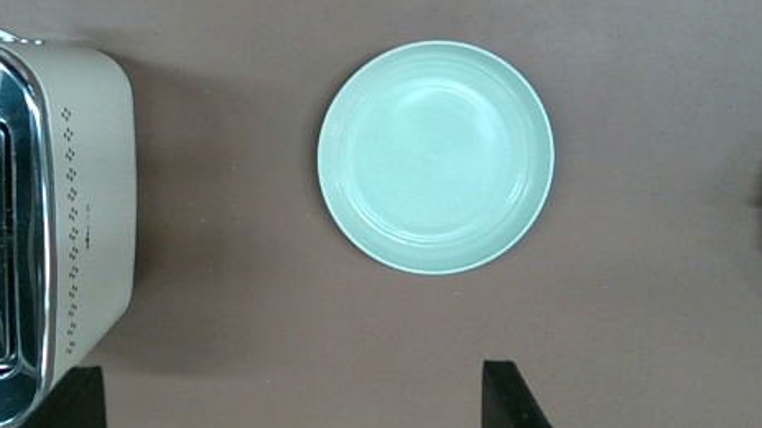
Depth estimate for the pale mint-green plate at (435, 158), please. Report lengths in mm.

552 millimetres

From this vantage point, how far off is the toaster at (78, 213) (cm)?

42.3 centimetres

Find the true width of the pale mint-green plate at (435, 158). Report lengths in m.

0.201 metres

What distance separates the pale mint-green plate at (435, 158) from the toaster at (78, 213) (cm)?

28.9 centimetres

